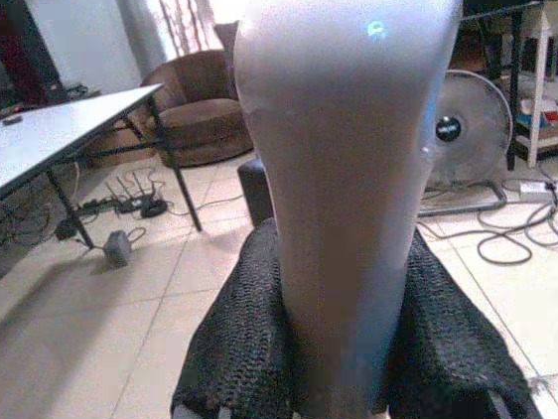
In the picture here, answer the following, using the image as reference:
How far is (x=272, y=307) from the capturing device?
6.4 cm

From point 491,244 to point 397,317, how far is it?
135.9 centimetres

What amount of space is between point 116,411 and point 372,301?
1.168 metres

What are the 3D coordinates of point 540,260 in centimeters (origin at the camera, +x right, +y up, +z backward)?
(76.5, -15.0, -114.3)

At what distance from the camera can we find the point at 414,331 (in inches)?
2.52

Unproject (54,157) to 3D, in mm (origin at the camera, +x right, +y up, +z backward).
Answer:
(-488, 113, -895)

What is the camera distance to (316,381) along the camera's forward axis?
64 mm

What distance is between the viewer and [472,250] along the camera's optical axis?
124.7 centimetres

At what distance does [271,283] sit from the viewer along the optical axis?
6.8 centimetres

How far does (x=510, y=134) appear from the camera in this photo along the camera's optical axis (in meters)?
1.362

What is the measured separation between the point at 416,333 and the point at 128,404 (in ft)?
3.796

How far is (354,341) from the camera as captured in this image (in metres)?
0.060

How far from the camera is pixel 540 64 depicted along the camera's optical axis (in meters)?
1.429

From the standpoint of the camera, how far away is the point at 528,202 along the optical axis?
1.403m

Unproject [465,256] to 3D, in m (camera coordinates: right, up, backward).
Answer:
(0.580, -0.147, -1.231)
